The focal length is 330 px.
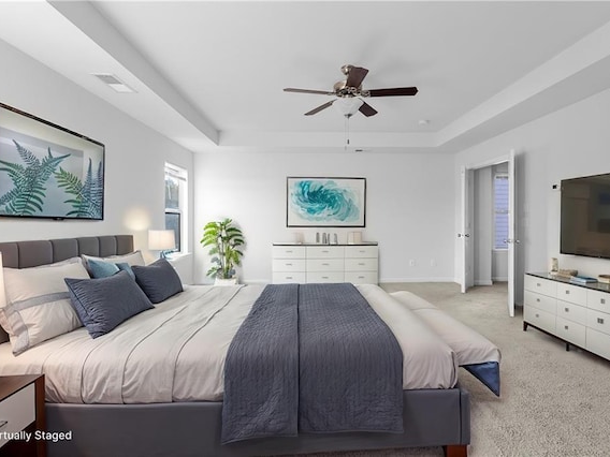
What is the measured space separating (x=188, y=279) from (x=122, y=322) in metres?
3.82

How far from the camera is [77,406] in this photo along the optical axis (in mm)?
1689

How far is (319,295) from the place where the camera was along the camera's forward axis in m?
2.87

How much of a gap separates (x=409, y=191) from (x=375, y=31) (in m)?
4.01

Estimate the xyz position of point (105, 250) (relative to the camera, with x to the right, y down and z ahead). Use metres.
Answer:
(-1.86, 0.21, 3.17)

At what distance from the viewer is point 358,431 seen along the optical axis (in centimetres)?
168

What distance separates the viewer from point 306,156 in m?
6.07

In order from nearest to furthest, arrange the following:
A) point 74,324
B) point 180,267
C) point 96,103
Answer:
point 74,324 → point 96,103 → point 180,267

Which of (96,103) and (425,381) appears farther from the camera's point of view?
(96,103)

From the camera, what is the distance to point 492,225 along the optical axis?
6.39 meters

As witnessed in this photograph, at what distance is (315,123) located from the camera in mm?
4971

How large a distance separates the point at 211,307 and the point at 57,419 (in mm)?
1077

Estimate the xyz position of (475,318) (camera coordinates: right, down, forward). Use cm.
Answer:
(213, 112, 405)

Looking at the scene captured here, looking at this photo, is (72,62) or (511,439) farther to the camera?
(72,62)

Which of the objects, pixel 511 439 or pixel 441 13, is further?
pixel 441 13

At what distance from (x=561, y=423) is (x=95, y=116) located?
14.3 feet

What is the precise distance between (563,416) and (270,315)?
1976 millimetres

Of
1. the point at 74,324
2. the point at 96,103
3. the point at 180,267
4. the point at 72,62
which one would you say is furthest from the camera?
the point at 180,267

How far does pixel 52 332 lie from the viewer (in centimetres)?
194

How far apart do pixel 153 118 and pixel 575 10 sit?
404 centimetres

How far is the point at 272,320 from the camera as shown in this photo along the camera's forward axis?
2154 mm

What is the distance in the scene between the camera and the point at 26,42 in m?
2.24

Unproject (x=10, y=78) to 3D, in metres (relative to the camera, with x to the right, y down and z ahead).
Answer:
(-1.95, -0.99, 2.27)
